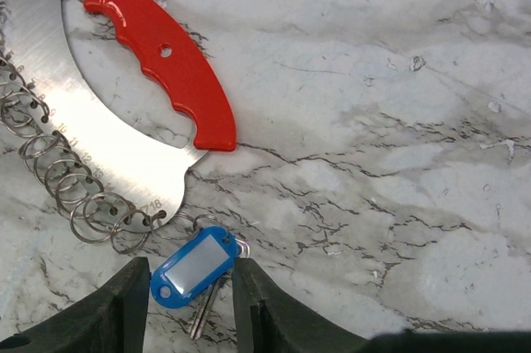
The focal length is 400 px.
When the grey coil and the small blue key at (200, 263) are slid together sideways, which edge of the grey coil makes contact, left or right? right
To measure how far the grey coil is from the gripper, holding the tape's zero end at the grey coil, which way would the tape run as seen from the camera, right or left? right
